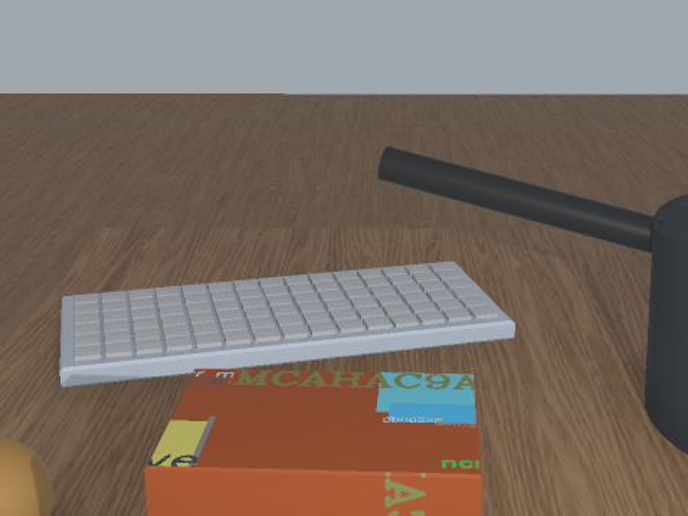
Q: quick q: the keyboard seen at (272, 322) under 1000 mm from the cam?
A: Yes.
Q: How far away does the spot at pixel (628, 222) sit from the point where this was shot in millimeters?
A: ~639 mm.
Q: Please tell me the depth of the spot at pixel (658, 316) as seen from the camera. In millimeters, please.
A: ~622 mm.
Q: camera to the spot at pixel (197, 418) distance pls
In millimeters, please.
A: ~330 mm.
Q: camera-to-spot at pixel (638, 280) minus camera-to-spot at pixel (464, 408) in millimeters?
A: ~533 mm.
